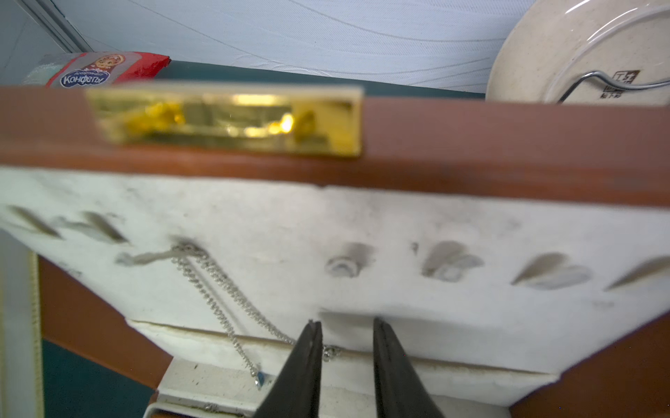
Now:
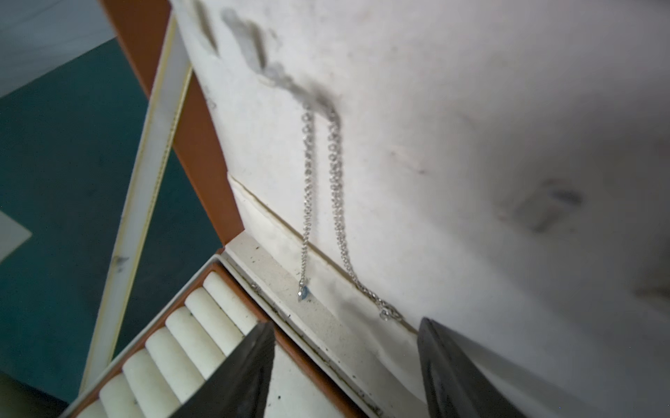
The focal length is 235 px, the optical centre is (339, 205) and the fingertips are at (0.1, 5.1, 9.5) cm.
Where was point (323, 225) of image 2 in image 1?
[242, 318]
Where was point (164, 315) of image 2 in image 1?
out of view
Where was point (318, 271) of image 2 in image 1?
[261, 354]
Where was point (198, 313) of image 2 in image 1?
out of view
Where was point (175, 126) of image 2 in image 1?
[37, 317]
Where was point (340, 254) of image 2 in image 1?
[269, 332]
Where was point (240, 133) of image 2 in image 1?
[121, 284]
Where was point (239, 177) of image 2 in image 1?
[141, 317]
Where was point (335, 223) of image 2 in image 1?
[249, 313]
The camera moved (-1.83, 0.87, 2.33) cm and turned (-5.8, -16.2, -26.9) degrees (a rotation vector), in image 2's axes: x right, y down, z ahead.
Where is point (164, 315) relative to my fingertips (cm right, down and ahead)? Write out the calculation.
In image 1: out of view, so can't triangulate
Depth ≈ 14.8 cm
Right of the camera ≈ -11.1 cm
Down from the camera ≈ 6.5 cm
Offset = (right, down, depth) - fingertips = (-11.1, 6.5, 14.8) - (0.1, 5.1, 9.5) = (-11.2, 1.4, 5.3) cm
Would the fingertips close on that exact spot? no
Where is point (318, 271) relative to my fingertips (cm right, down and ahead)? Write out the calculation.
In image 1: (261, 354)
Lens distortion: small, but non-square pixels can throw off triangulation
Depth ≈ 12.2 cm
Right of the camera ≈ -1.1 cm
Down from the camera ≈ 3.2 cm
Offset = (right, down, depth) - fingertips = (-1.1, 3.2, 12.2) - (0.1, 5.1, 9.5) = (-1.2, -1.9, 2.7) cm
Would the fingertips close on that exact spot? no
